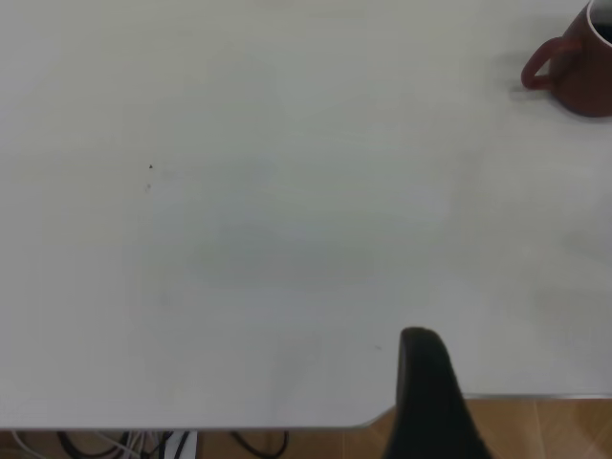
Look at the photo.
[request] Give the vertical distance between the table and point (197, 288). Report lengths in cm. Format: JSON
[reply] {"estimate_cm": 0.0}
